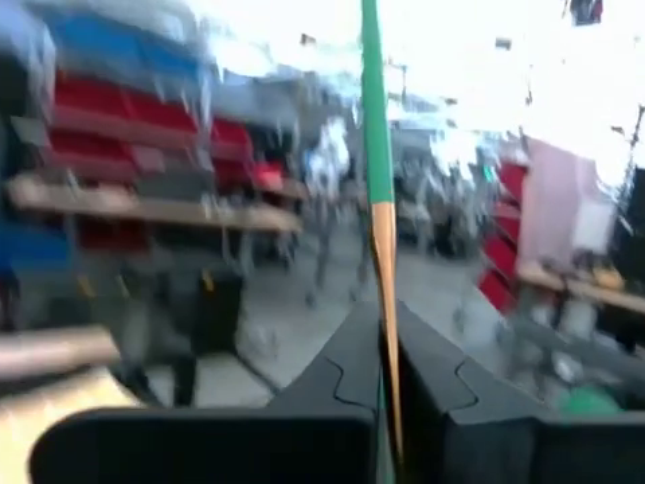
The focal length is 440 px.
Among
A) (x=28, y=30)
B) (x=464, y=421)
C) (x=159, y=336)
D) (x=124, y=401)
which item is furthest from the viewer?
(x=28, y=30)

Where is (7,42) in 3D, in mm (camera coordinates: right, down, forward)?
(-2022, -1282, 2829)

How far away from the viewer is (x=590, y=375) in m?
2.343

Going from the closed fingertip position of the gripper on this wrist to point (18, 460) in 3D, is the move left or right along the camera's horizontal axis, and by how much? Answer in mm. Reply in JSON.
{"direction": "left", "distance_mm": 274}

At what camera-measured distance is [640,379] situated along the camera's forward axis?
5.818ft

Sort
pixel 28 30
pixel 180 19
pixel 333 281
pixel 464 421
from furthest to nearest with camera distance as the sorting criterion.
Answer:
pixel 333 281
pixel 180 19
pixel 28 30
pixel 464 421

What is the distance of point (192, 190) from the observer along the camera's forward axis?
2911mm

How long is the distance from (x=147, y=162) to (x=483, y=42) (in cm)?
328.1

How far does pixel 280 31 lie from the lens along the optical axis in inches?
154.80

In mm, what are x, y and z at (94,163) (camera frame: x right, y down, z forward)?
(-1517, -525, 2926)

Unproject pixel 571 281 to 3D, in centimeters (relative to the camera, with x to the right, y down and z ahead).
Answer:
(124.6, 19.8, 210.7)

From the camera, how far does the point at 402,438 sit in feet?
0.267

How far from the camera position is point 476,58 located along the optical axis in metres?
4.213

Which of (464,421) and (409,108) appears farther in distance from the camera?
(409,108)

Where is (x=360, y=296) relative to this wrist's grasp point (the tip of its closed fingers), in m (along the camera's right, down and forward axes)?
(0.345, 0.486, 3.905)

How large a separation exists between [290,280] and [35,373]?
3719 mm

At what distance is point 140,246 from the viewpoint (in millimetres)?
3041

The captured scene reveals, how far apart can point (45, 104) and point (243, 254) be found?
1651mm

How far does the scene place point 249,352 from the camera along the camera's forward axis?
252.9cm

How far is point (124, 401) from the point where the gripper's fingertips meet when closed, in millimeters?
448

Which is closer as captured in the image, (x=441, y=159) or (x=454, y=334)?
(x=454, y=334)

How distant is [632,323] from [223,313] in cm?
220.1

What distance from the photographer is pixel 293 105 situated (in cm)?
397.7

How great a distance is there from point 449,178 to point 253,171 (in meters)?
2.263

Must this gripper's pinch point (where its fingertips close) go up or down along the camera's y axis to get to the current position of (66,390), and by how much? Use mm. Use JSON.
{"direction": "down", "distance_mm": 141}

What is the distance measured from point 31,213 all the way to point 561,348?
3.012 meters
